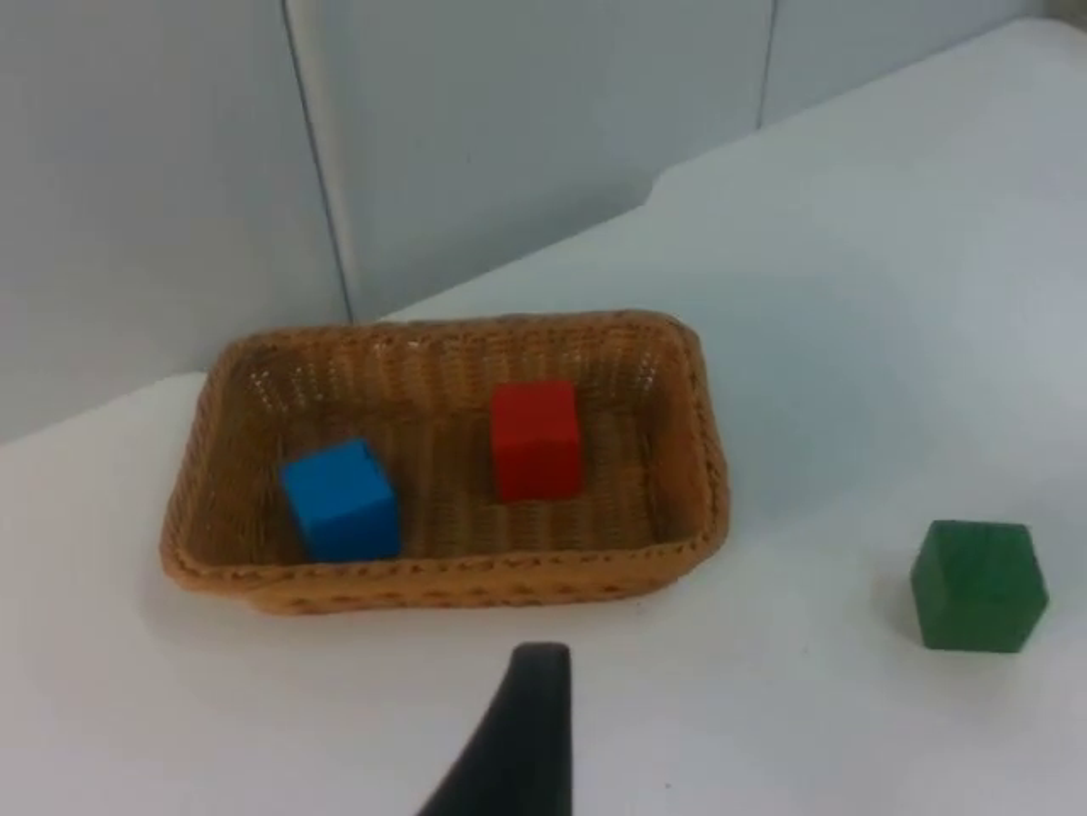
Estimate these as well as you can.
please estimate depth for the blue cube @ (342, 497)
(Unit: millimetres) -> 551
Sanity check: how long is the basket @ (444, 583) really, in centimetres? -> 29.3
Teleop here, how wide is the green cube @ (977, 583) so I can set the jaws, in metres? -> 0.068
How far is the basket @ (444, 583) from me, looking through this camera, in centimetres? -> 51.5
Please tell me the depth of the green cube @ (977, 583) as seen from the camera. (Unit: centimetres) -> 52.2
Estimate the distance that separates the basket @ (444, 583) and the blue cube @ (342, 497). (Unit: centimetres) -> 7.9
